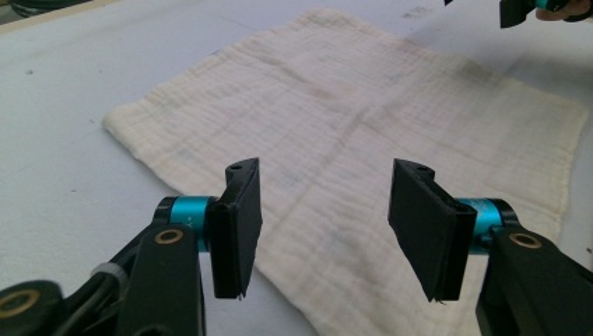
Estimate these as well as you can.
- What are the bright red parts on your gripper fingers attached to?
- Those parts are blue, not red; they're attached to the black fingers.
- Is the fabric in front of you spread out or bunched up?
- Spread out flat
- How far off is pixel (220, 210) from whoever took this picture? I need it in cm. Answer in a sentence.
- That's 7.4 centimetres.
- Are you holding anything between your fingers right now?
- No, nothing is gripped.
